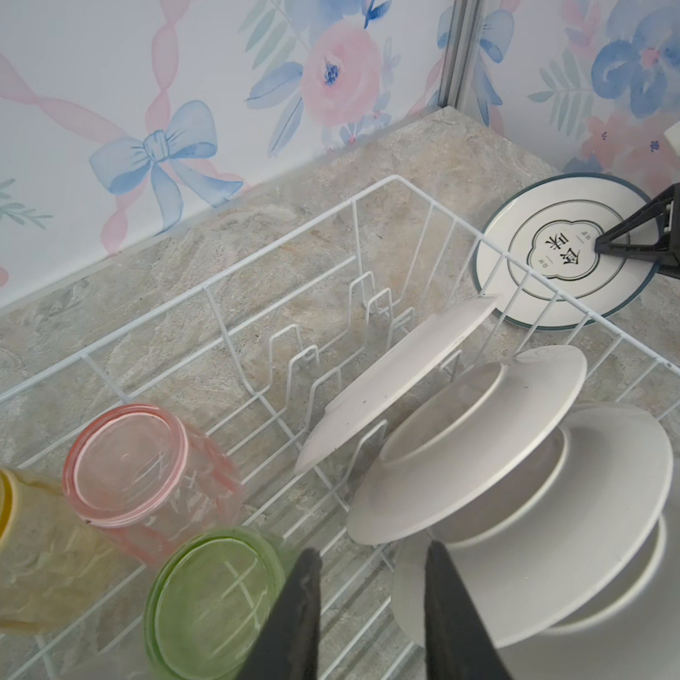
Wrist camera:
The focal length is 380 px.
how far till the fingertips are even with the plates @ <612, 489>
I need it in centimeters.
6.3 cm forward.
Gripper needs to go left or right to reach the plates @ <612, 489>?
Right for the plates @ <612, 489>.
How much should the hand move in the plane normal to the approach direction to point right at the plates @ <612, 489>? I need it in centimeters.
Move the gripper 11.2 cm right and 4.1 cm down.
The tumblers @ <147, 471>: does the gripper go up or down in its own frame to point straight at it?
Shift down.
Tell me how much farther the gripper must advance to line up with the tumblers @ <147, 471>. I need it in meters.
0.096 m from the fingertips.
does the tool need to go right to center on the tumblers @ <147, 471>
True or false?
False
